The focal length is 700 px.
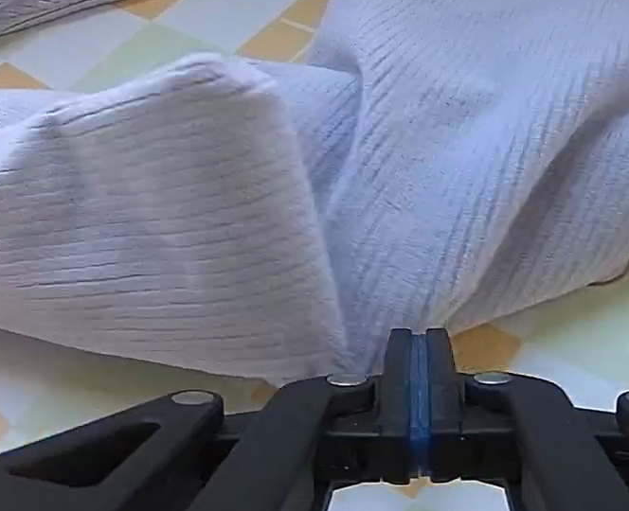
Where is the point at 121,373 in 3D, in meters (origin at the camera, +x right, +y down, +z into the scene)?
(-0.054, 0.033, 0.191)

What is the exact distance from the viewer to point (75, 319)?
0.527 ft

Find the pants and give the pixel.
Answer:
(512,114)

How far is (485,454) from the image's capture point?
0.091m

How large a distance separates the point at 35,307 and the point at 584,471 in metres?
0.134

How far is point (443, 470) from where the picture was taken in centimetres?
9.3

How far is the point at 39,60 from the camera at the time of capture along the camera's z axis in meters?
0.303

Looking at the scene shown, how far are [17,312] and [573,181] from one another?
0.492 ft

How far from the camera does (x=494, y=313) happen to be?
187mm

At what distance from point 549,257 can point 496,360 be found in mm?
32

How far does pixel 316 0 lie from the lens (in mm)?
290

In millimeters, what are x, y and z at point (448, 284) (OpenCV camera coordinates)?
(29, 6, 151)

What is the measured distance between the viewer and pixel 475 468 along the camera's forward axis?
0.092 m

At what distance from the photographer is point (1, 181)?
0.151 m
